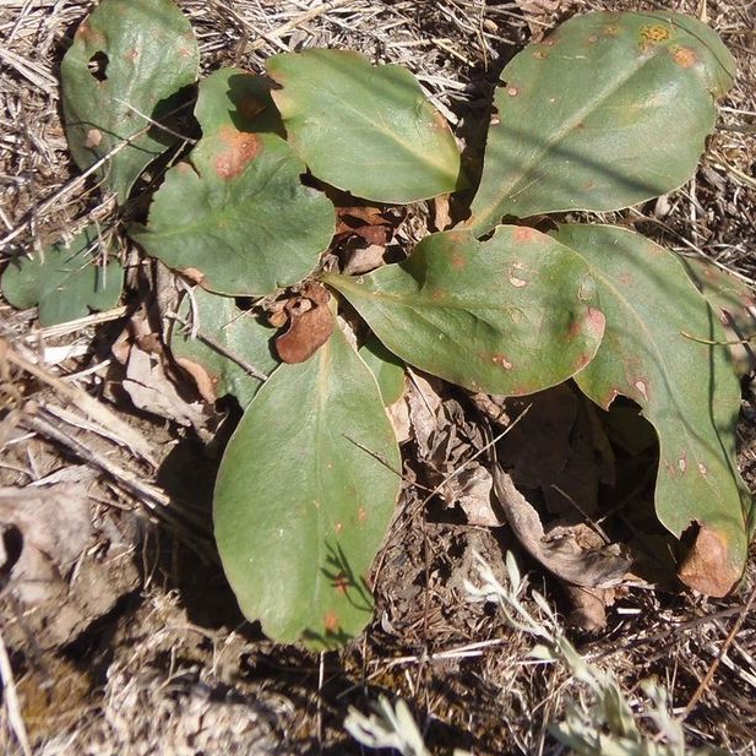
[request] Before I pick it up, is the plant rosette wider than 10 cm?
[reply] yes
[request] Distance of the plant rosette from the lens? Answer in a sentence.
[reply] The plant rosette sits about 35 cm away.
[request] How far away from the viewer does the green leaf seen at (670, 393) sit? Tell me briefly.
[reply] 35 cm.
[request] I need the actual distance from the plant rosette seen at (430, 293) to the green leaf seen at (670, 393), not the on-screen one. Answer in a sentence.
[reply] That's roughly 7 cm.
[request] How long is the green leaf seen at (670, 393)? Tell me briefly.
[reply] close to 10 cm
